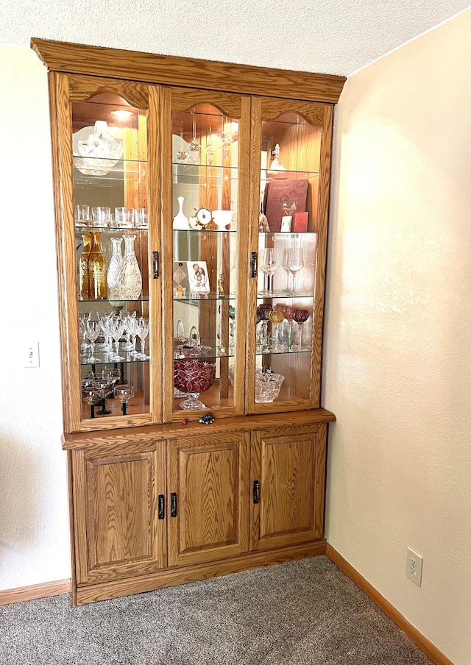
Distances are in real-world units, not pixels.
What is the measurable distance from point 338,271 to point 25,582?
6.78ft

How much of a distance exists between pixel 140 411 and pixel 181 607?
2.91ft

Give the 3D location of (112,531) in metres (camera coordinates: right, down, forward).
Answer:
(-0.55, 0.90, 2.40)

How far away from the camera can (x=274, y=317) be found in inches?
106

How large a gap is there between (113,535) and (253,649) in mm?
761

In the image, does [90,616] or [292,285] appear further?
[292,285]

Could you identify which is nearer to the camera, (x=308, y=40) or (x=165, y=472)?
(x=308, y=40)

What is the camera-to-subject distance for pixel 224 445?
8.34ft

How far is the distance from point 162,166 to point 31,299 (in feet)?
2.65

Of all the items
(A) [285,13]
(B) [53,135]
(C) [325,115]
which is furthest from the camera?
(C) [325,115]

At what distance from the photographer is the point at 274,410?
105 inches

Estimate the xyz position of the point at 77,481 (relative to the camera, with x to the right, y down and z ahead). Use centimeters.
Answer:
(-68, 65, 231)

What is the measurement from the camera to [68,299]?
7.39ft

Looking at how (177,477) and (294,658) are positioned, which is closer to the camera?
(294,658)

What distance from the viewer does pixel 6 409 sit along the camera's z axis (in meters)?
2.33

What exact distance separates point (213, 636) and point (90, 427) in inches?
39.8

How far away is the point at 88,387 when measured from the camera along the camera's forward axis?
7.80 ft

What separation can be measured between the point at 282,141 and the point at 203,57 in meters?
0.55

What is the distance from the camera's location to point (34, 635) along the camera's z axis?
7.21 feet

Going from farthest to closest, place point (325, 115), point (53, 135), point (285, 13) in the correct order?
point (325, 115), point (53, 135), point (285, 13)

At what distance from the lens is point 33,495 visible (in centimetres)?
242

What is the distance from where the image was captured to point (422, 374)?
81.5 inches

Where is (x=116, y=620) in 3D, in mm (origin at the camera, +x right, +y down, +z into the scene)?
(-509, 1234, 2285)
